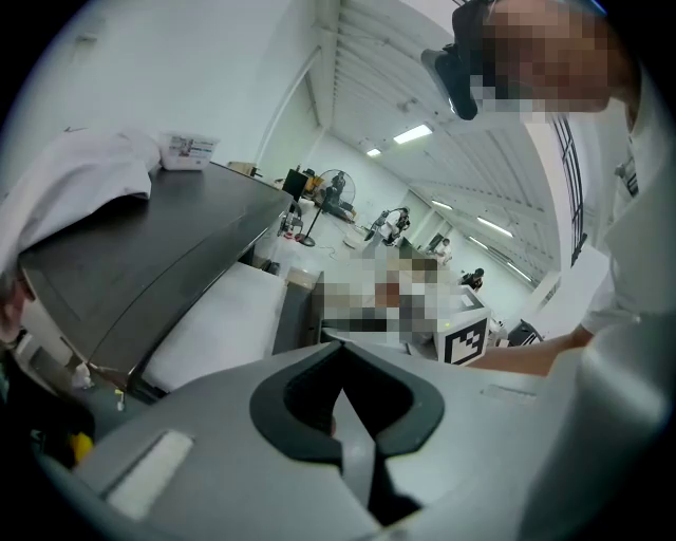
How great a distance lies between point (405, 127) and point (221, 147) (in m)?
3.064

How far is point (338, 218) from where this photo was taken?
5.162m

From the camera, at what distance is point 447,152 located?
2268 mm

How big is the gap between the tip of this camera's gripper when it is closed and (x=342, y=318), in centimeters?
8.7

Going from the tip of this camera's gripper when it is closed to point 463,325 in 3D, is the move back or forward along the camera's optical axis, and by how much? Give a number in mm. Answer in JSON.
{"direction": "forward", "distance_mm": 22}

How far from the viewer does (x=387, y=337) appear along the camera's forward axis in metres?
0.169

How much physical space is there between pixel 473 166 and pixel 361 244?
9.728ft

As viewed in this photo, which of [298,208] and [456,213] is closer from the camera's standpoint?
[298,208]

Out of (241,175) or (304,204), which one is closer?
(241,175)

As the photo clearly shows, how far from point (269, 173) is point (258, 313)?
324.6 centimetres

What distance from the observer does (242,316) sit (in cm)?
15.5

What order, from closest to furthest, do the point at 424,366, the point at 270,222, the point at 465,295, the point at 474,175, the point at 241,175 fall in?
the point at 424,366 → the point at 465,295 → the point at 270,222 → the point at 241,175 → the point at 474,175

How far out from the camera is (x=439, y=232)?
14.543 feet

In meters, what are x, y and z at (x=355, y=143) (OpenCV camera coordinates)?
(0.476, -3.636, 4.126)

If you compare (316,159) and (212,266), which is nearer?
(212,266)

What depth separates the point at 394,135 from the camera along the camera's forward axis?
9.431ft

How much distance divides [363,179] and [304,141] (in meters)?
2.027

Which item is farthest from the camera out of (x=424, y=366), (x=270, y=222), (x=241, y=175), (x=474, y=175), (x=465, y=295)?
(x=474, y=175)

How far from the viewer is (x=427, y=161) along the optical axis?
3092mm

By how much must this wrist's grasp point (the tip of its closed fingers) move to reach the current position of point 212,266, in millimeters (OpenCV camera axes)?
(-135, -50, 25)

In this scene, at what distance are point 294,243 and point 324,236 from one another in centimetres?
235.7

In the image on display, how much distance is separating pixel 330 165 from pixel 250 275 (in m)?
5.291

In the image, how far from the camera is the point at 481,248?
4104 mm

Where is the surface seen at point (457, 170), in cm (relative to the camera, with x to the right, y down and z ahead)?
(245.4, -193.3, 258.0)

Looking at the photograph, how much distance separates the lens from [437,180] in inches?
146.14

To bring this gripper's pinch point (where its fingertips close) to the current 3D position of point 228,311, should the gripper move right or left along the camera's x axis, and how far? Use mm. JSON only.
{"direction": "left", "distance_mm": 128}

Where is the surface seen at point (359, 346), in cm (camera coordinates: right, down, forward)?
(1.4, 5.6, 10.1)
